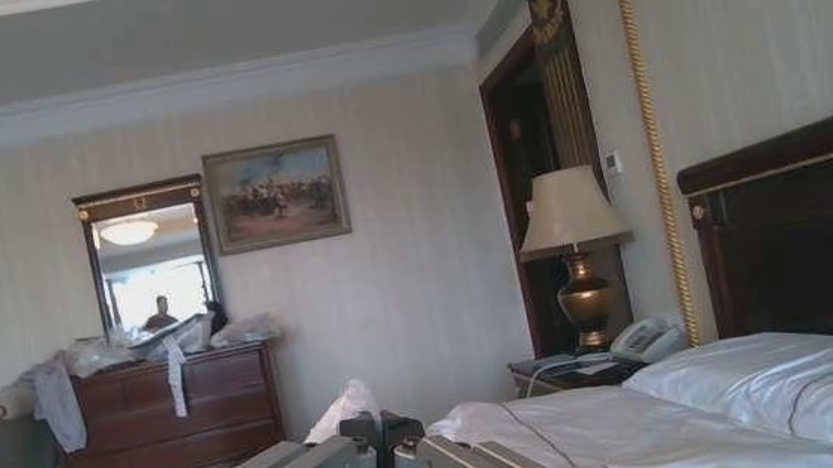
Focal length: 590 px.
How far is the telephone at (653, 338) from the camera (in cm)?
194.3
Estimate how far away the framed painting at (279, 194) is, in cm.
358.0
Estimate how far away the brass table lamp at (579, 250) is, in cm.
235.6
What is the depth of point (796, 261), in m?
1.537
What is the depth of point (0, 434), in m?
2.762
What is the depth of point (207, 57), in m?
3.354
